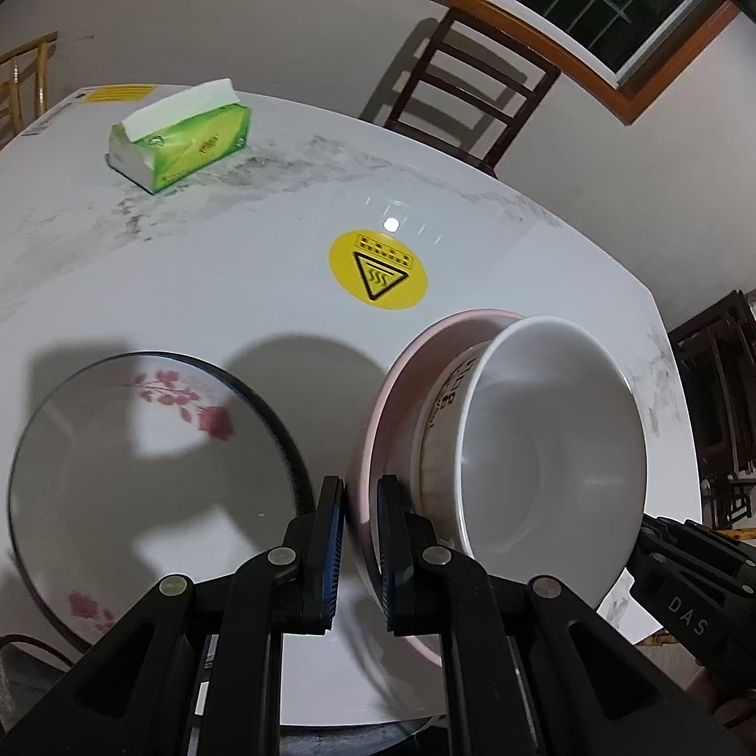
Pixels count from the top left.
Q1. To look directly at the green tissue pack located at (194, 127), should a person sharing the camera's viewpoint turn right or left?
A1. left

Q2. Left or right: which direction should I push the green tissue pack located at (194, 127) to close its gap with the photo's centre line?
A2. right

